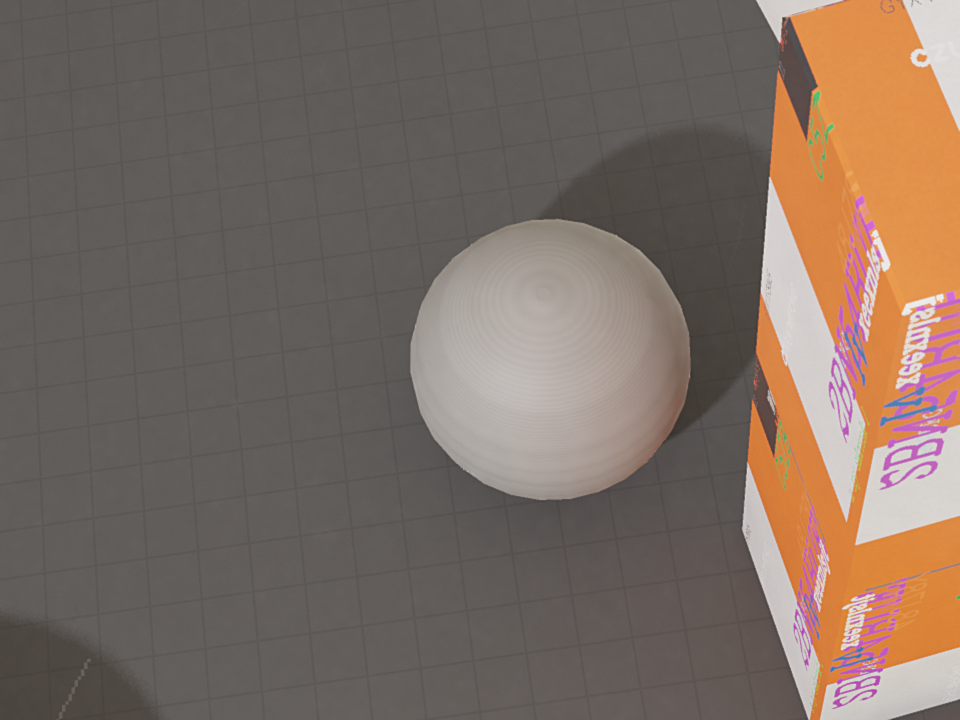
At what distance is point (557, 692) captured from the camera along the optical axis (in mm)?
457

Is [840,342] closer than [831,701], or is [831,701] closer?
[840,342]

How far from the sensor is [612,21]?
527mm

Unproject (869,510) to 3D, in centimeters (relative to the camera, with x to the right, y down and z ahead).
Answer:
(5.9, 2.3, 34.1)

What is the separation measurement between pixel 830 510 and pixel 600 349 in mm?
79

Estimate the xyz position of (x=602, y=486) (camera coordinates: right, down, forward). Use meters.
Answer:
(0.024, 0.025, 0.451)

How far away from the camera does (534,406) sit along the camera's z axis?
0.432 metres

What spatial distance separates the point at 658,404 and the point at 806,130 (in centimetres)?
14.1

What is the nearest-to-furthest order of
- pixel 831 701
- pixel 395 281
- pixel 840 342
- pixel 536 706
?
pixel 840 342 < pixel 831 701 < pixel 536 706 < pixel 395 281

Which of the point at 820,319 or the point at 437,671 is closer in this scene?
the point at 820,319

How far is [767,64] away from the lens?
519 millimetres

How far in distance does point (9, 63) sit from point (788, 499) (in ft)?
0.764

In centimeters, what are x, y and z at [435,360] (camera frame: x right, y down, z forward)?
(-0.9, 0.0, 44.2)

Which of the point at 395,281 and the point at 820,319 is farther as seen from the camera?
the point at 395,281

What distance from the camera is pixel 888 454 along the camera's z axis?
0.322 m

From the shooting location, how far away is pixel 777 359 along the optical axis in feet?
1.231

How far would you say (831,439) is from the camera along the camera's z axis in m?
0.348

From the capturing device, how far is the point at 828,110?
29.4 cm

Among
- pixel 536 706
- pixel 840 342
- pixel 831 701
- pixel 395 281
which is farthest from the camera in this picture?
pixel 395 281

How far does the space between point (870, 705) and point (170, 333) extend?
0.568 ft

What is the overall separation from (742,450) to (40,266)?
16.3 centimetres

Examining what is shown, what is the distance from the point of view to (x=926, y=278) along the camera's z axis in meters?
0.283

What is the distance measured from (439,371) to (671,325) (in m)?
0.046
